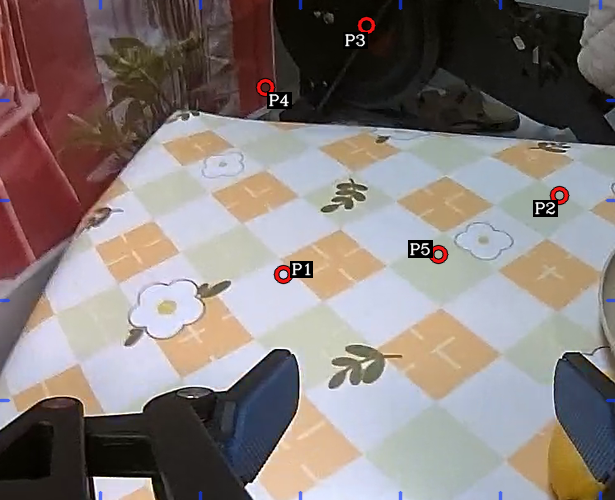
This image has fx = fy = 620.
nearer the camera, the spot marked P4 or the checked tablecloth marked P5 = checked tablecloth marked P5
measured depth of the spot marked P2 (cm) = 48
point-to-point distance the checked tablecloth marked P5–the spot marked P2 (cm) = 13
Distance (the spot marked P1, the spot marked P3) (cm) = 99
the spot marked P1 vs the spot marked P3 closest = spot marked P1
